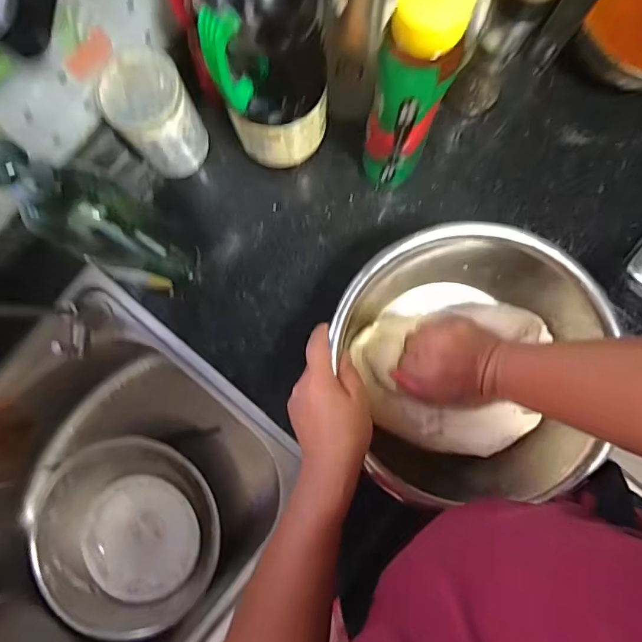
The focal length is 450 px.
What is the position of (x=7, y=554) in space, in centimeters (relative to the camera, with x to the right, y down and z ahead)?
(-46.6, 34.7, 66.5)

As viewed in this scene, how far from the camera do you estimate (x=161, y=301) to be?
54.4 centimetres

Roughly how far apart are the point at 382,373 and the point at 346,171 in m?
0.255

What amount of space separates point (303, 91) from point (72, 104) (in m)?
0.250

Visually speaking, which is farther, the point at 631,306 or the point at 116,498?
the point at 116,498

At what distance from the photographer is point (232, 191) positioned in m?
0.553

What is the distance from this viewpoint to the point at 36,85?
41.6cm

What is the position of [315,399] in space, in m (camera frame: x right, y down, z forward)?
(-0.005, 0.068, 0.395)

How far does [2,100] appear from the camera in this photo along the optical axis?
397mm

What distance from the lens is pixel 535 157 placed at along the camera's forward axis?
0.558 m

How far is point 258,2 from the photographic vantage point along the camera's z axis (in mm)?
327

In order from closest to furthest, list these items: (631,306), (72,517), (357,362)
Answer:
(357,362)
(631,306)
(72,517)

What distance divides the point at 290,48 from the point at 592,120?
1.331 ft

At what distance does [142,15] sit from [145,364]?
489 mm

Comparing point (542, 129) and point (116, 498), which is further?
point (116, 498)

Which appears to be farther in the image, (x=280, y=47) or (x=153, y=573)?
(x=153, y=573)

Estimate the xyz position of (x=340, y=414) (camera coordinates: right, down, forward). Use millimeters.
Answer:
(17, 80, 392)

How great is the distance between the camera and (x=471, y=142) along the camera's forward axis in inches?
21.83

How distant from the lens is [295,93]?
417mm

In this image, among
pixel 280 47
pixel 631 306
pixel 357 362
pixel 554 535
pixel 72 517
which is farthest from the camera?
pixel 72 517

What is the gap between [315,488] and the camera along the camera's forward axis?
378 millimetres

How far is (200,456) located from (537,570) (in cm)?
59.2

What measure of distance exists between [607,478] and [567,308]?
19.9 centimetres
